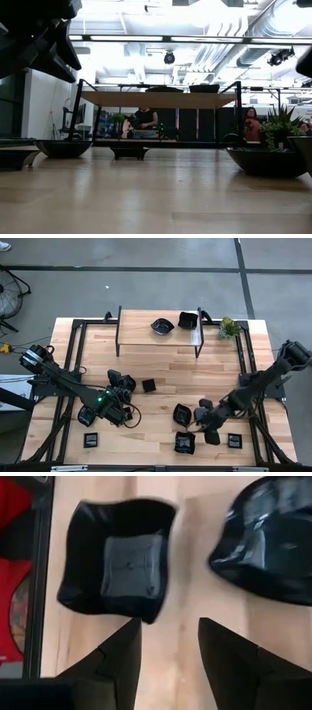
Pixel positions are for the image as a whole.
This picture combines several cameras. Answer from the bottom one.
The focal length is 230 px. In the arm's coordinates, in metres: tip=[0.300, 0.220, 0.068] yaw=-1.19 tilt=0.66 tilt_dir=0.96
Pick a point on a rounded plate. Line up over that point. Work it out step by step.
Rounded plate: pixel (297, 538)
Spot straight below the gripper: (204, 626)
Gap right in the picture ~ 0.066 m
Gap up in the picture ~ 0.057 m
Picture right, in the arm's axes = (cos(yaw), sin(yaw)) = (cos(-1.19), sin(-1.19)) = (0.372, -0.928)
Picture up, in the arm's axes = (-sin(yaw), cos(yaw)) = (0.928, 0.372)
Move = gap right * picture right + gap up * picture up = 0.066 * (0.372, -0.928) + 0.057 * (0.928, 0.372) = (0.077, -0.040) m
New position = tip + move = (0.300, 0.220) + (0.077, -0.040) = (0.377, 0.180) m
Distance to move = sqrt(0.077**2 + (-0.040)**2) = 0.087 m
Lined up before moving (within 0.02 m)? 0.087 >= 0.02, so no
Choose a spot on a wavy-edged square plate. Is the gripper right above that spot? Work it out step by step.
Wavy-edged square plate: pixel (119, 559)
Spot straight below the gripper: (204, 626)
Gap right in the picture ~ -0.067 m
Gap up in the picture ~ 0.057 m
Picture right, in the arm's axes = (cos(yaw), sin(yaw)) = (cos(-1.19), sin(-1.19)) = (0.372, -0.928)
Picture up, in the arm's axes = (-sin(yaw), cos(yaw)) = (0.928, 0.372)
Move = gap right * picture right + gap up * picture up = -0.067 * (0.372, -0.928) + 0.057 * (0.928, 0.372) = (0.028, 0.083) m
New position = tip + move = (0.300, 0.220) + (0.028, 0.083) = (0.328, 0.303) m
Distance to move = sqrt(0.028**2 + 0.083**2) = 0.088 m
Lined up (within 0.02 m)? 0.088 >= 0.02, so no
